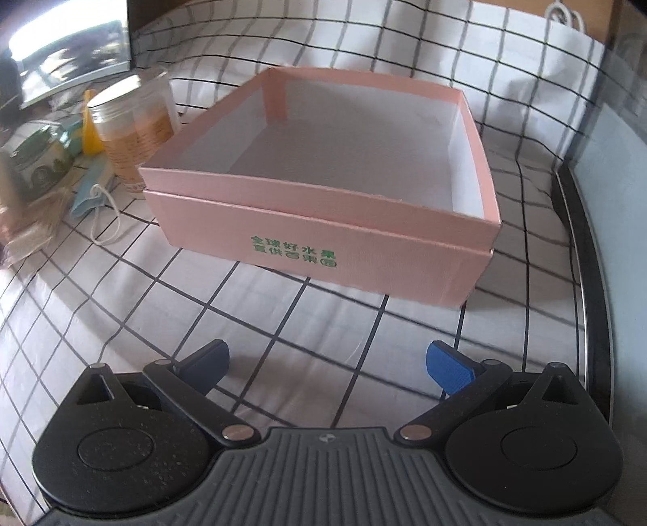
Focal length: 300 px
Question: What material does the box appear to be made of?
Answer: It appears to be made of cardboard.

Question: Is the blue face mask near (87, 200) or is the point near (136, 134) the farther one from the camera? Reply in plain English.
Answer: My answer is the blue face mask.

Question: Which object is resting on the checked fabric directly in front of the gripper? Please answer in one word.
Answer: Box

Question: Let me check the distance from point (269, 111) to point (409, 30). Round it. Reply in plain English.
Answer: approx 18 cm

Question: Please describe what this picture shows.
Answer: An open, empty pink box with green lettering rests on a white cloth with a dark grid pattern, with various items at the left and a black gripper in the foreground.

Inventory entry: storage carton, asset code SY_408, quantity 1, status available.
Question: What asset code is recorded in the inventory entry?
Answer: The recorded asset code is SY_408.

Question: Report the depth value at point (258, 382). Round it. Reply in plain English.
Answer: Roughly 13 cm from the viewpoint.

